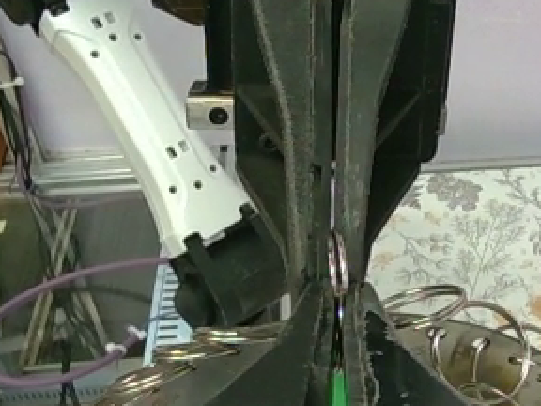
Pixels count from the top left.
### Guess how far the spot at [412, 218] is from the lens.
75.5 cm from the camera.

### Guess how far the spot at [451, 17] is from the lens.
20.1 cm from the camera.

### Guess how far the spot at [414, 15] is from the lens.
18.8 cm from the camera.

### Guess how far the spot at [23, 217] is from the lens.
81.3 cm from the camera.

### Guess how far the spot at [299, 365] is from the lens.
9.9 cm from the camera.

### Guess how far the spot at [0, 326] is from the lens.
69.4 cm from the camera.

